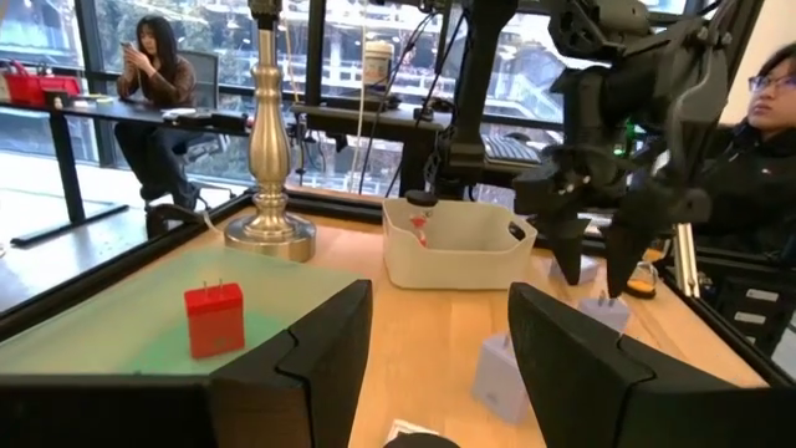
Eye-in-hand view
Operator: Tell me the distance from the camera to the red block located at (214, 316). (in centimeters)
Robot: About 35 cm
Operator: Give an estimate of the overall length of the red block located at (214, 316). (in centimeters)
Robot: About 6 cm
Operator: what's the real distance the green tray located at (112, 336) to the red block located at (214, 316)
(in centimeters)
Robot: About 8 cm
